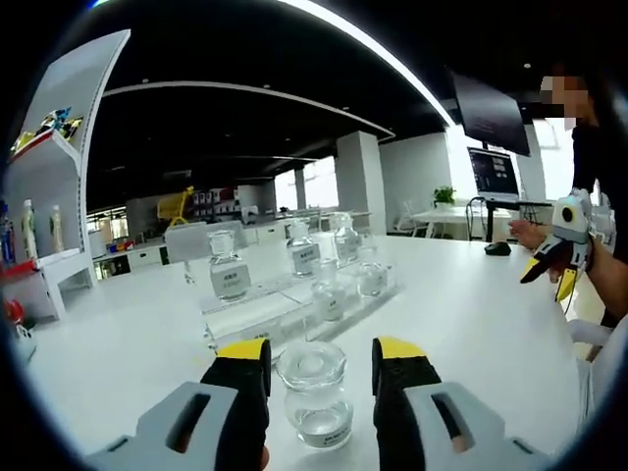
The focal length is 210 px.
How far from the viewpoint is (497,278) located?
0.33 m

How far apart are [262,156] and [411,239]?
482.5 centimetres

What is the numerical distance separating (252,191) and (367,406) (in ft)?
19.04

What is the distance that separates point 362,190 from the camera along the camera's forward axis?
407.9 centimetres

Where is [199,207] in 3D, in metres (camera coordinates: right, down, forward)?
(-3.166, -0.829, 4.710)

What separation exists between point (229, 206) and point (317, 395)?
567.5cm

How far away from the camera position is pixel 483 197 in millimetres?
674

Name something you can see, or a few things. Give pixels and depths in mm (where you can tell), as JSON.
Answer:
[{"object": "monitor", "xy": [494, 171]}, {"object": "small clear glass reagent bottle", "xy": [315, 398]}, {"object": "mouse", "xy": [497, 248], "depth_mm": 466}, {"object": "shelf", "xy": [54, 196]}, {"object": "clear stepped reagent rack", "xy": [258, 318]}, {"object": "white table", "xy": [462, 325], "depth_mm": 222}]

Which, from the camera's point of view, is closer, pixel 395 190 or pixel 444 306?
pixel 444 306

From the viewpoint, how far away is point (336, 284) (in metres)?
0.30

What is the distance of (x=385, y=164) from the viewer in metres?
4.89

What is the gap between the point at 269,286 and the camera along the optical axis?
0.27 metres

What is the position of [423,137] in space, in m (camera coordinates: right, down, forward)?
(2.438, -2.417, 4.084)

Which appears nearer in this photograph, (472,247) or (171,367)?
(171,367)

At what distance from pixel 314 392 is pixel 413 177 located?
16.824 ft

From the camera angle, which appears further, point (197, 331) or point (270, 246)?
point (270, 246)

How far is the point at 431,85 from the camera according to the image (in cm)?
225.0

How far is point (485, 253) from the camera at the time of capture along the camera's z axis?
0.50m
